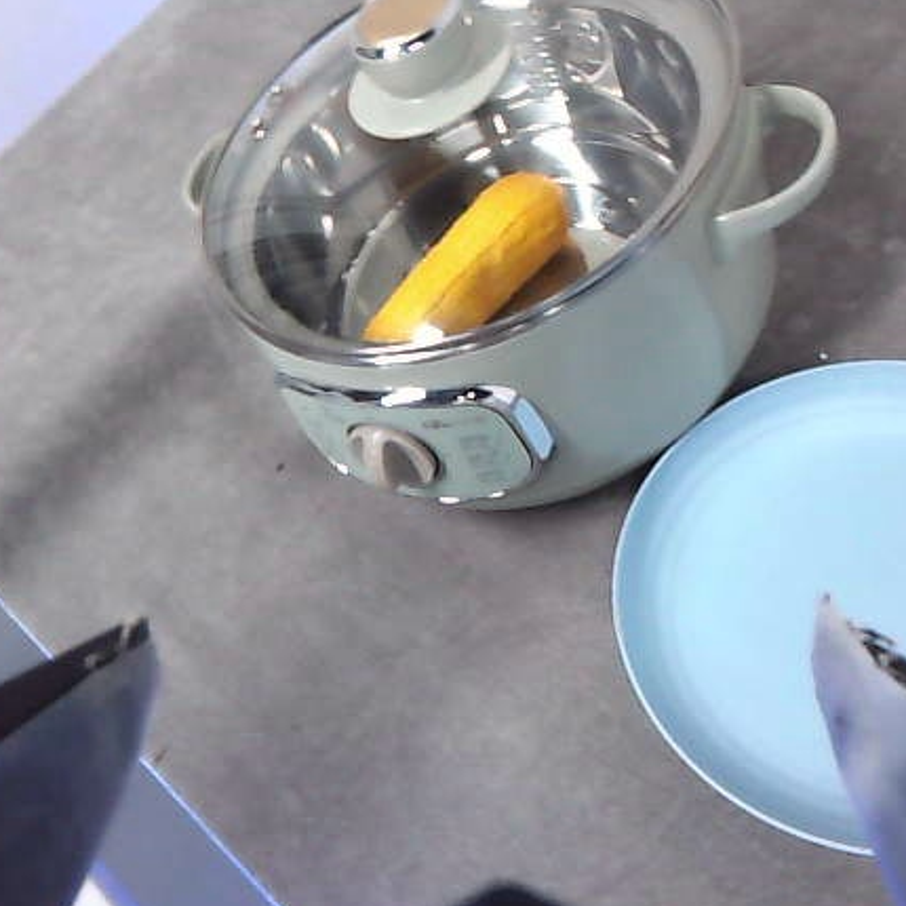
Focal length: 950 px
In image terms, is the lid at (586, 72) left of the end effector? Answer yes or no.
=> No.
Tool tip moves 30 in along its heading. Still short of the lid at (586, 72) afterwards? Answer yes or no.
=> No.
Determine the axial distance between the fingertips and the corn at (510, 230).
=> 13.1 in.
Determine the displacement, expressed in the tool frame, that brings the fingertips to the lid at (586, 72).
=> Right 1.8 in, then up 3.2 in, then forward 15.0 in.
